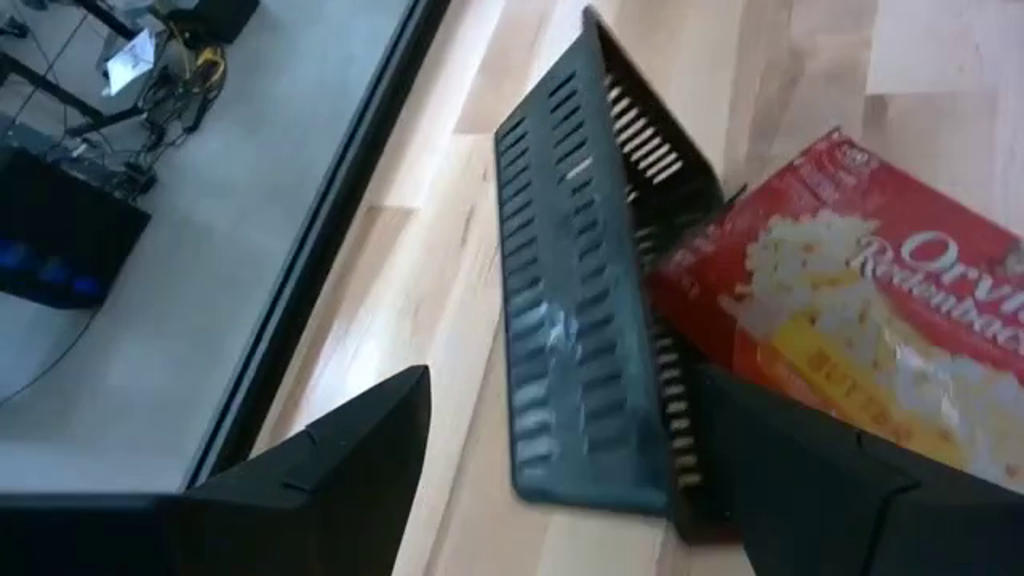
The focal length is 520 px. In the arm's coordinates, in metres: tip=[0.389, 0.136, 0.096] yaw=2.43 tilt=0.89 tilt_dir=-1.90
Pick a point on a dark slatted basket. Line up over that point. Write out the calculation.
Dark slatted basket: at (584, 346)
Spot straight below the gripper: (585, 398)
Error right in the picture ≈ 0.001 m
Error up in the picture ≈ 0.013 m
Picture right, in the arm's axes = (cos(yaw), sin(yaw)) = (cos(2.43), sin(2.43)) = (-0.757, 0.653)
Picture up, in the arm's axes = (-sin(yaw), cos(yaw)) = (-0.653, -0.757)
Move = error right × picture right + error up × picture up = 0.001 × (-0.757, 0.653) + 0.013 × (-0.653, -0.757) = (-0.009, -0.009) m
Target = tip + move = (0.389, 0.136) + (-0.009, -0.009) = (0.380, 0.127) m
Distance to move = √((-0.009)² + (-0.009)²) = 0.013 m
Lined up before moving (within 0.02 m)? 0.013 < 0.02, so yes
